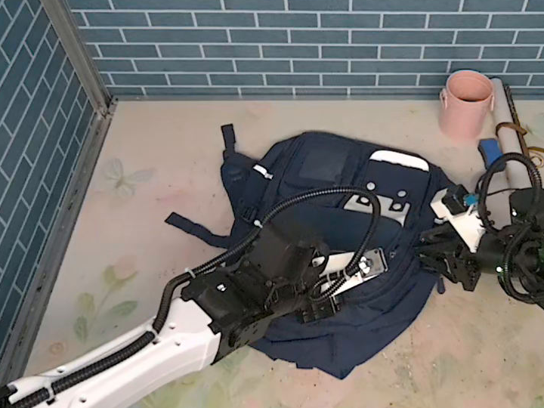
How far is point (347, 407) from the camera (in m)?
0.83
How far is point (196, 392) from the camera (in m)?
0.84
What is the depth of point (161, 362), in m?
0.51
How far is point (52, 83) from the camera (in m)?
1.08
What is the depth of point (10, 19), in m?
0.94
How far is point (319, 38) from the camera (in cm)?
114.7
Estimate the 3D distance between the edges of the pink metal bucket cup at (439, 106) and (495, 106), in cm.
11.1
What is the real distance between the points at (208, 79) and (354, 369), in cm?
70.5
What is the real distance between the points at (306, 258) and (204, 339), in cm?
14.3
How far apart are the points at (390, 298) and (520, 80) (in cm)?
64.7
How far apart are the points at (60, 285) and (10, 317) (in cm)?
9.9
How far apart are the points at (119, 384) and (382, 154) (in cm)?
68.5
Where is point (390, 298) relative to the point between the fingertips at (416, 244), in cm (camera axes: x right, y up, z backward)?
-4.4, -7.5, 3.3
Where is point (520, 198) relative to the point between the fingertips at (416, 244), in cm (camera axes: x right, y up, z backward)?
12.0, 8.3, 12.9
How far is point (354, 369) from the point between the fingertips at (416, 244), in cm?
21.5
